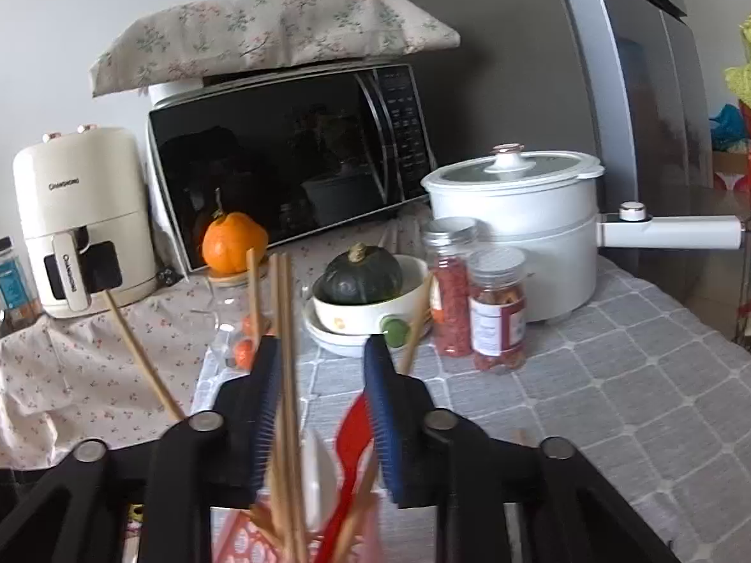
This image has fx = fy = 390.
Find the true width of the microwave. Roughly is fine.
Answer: 10 inches
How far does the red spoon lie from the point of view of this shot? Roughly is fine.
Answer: 6 inches
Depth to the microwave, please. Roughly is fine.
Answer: 23 inches
